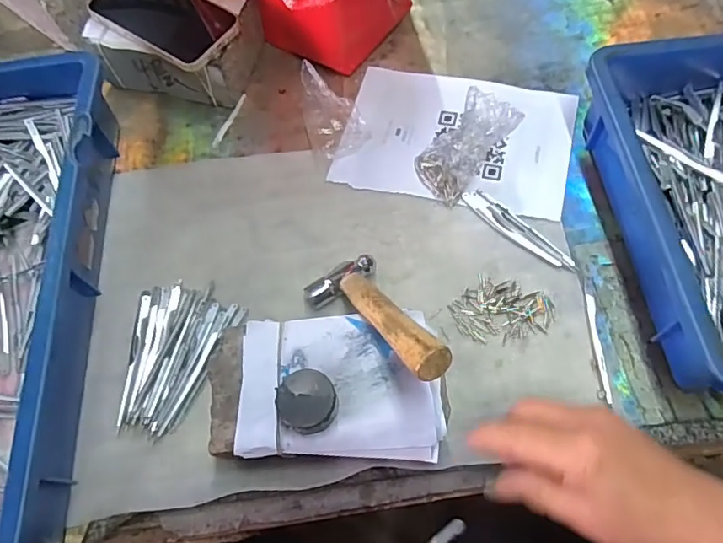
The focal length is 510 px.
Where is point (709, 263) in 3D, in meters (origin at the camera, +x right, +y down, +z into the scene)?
(0.252, -0.006, 0.371)

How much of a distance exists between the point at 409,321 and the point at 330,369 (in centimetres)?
7.1

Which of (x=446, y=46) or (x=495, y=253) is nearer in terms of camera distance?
(x=495, y=253)

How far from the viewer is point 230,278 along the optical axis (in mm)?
432

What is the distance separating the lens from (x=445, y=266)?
0.432m

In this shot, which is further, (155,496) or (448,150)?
(448,150)

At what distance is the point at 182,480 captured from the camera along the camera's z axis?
1.191 feet

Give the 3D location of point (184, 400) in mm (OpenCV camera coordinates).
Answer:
(-134, 97, 388)

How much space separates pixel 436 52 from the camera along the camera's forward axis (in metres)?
0.526

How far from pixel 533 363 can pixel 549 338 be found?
25 mm

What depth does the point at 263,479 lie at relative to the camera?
1.166ft

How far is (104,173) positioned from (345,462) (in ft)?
1.093

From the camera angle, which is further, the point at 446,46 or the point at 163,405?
the point at 446,46

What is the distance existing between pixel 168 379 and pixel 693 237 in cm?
41.0

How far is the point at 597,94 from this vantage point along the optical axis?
1.352 feet

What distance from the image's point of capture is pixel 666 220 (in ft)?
1.165

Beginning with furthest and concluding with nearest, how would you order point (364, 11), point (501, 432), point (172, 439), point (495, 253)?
point (364, 11) > point (495, 253) > point (172, 439) > point (501, 432)

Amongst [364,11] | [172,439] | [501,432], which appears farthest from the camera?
[364,11]

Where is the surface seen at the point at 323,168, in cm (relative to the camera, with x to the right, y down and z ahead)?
(-3.6, -9.6, 47.6)

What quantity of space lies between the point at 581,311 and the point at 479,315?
0.260ft

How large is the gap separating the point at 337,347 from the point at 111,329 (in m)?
0.193

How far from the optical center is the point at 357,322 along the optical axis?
370 millimetres

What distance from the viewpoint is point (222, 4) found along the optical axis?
18.88 inches
